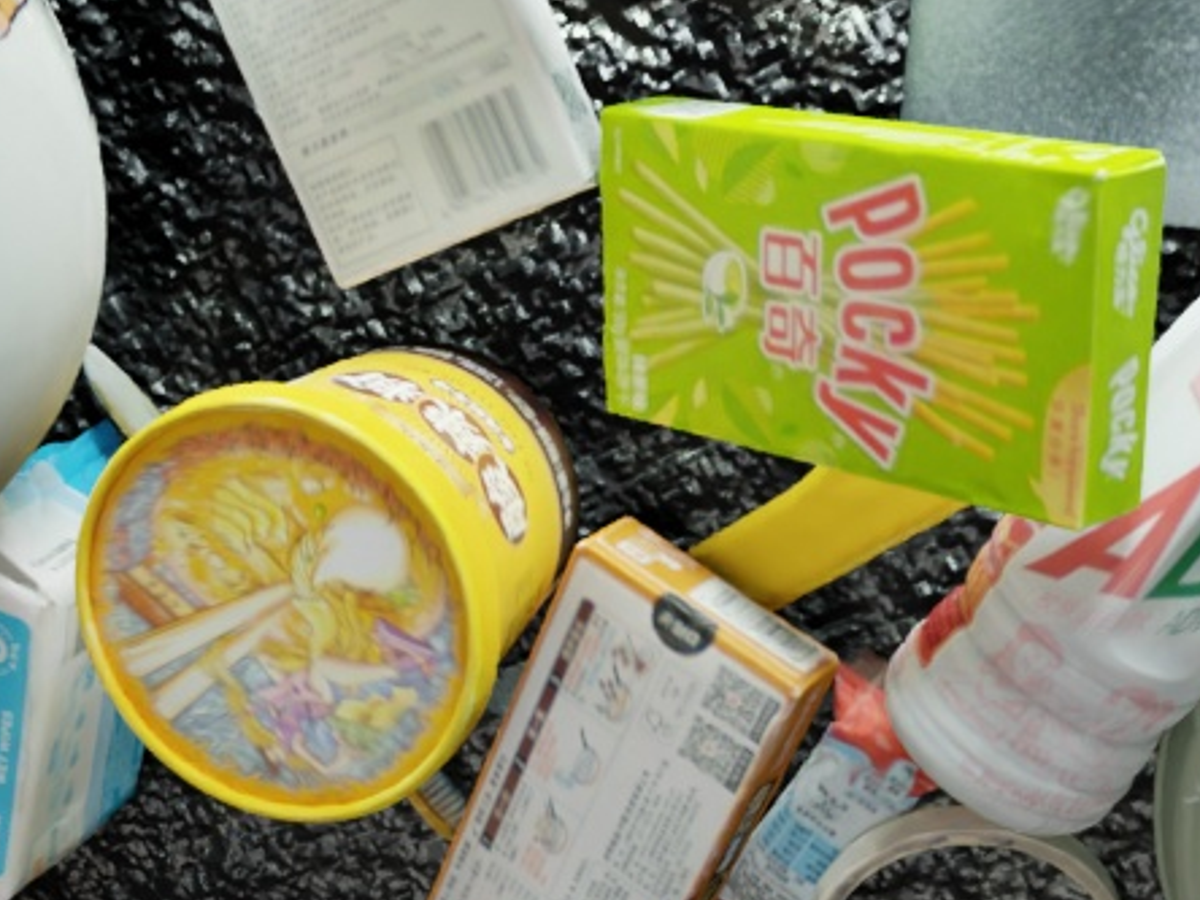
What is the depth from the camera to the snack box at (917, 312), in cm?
61.8
